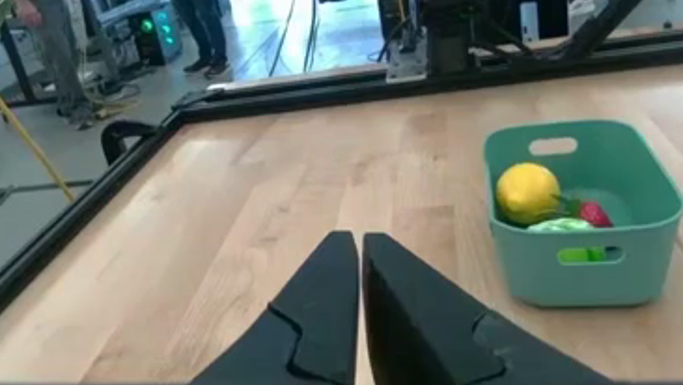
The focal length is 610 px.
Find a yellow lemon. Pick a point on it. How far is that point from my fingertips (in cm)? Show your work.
Where the fingertips would meet: pixel (363, 265), depth ≈ 11.0 cm
Yellow lemon: pixel (529, 187), depth ≈ 41.7 cm
Ahead = object depth − fingertip depth = 41.7 − 11.0 = 30.7 cm
Right of the fingertips ≈ 14.3 cm
Down from the fingertips ≈ 0.1 cm
Distance = √(ahead² + right² + down²) = √(30.7² + 14.3² + 0.1²) = 33.9 cm
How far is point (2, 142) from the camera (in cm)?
380.4
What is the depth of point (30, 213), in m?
2.68
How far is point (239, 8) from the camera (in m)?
4.88
